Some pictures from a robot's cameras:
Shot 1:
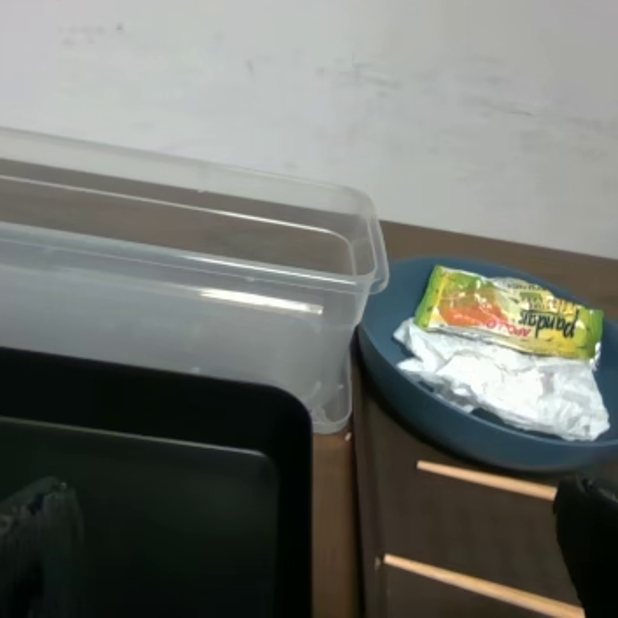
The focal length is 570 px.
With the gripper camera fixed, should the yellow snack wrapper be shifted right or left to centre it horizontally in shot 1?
Left.
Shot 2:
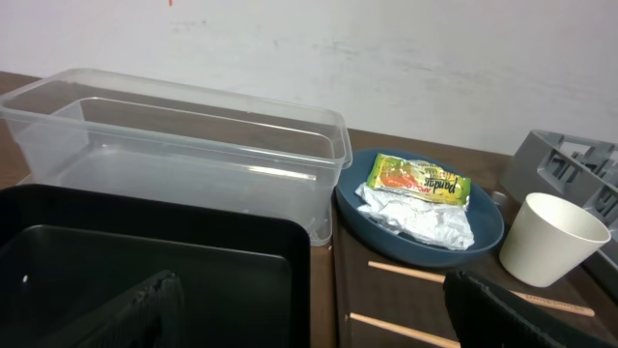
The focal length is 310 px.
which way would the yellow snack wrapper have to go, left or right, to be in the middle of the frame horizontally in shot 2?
Left.
